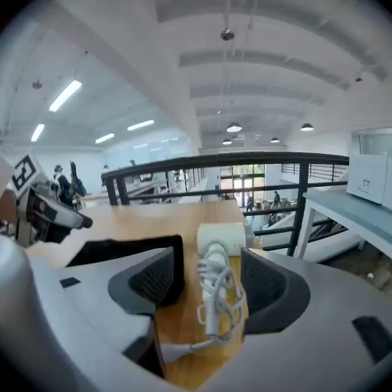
Is the surface at (x=189, y=214) further away from the camera than the surface at (x=255, y=161)?

No

Can you estimate how far the surface at (x=255, y=161) is from the surface at (x=229, y=213)? Answer in m.

0.400

Camera distance of the surface at (x=229, y=213)? Answer in m.

0.467

Find the distance between the surface at (x=226, y=162) and the camera. Answer in m.

0.665

Who's closer to the camera, the surface at (x=269, y=95) or the surface at (x=112, y=124)?

surface at (x=269, y=95)

is the surface at (x=283, y=101) further away than 1.3 meters from cam

Yes

How far would I have to move to get from the surface at (x=189, y=214) to the surface at (x=226, y=162) in a straight line? Answer in m.

0.393

